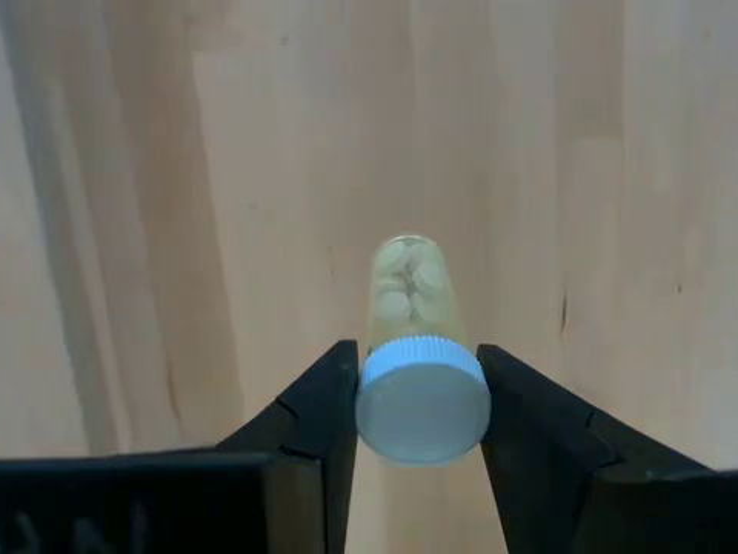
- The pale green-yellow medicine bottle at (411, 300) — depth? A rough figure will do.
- 12 cm
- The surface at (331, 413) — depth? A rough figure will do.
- 7 cm
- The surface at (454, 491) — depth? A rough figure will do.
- 38 cm
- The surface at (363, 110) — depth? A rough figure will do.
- 33 cm
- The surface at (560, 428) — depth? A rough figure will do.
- 7 cm
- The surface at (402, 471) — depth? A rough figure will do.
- 38 cm
